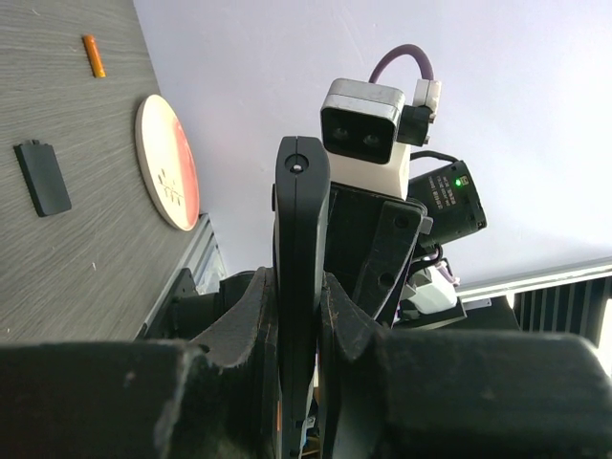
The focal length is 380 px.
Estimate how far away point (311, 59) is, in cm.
65.6
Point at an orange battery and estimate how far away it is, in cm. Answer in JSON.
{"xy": [93, 55], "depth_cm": 40.7}
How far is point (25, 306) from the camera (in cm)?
26.1
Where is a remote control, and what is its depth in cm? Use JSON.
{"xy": [301, 239], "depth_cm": 9.1}
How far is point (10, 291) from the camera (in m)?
0.250
